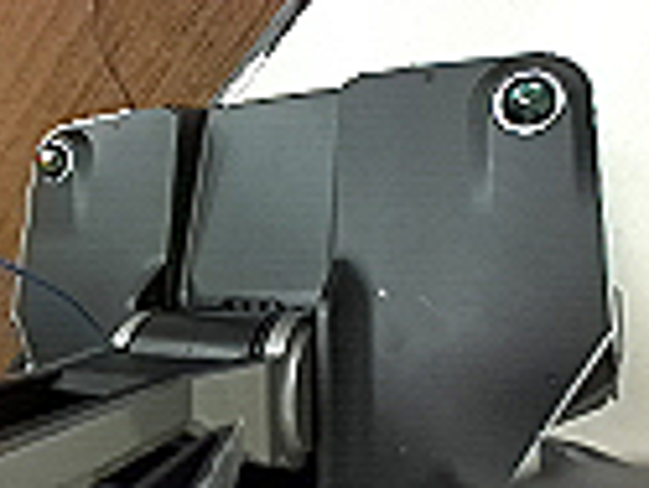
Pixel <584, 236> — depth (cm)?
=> 37.5
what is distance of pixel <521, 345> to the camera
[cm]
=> 37.5
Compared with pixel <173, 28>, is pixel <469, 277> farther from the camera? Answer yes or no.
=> No
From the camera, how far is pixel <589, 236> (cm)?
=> 37.4
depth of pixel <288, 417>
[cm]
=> 34.4
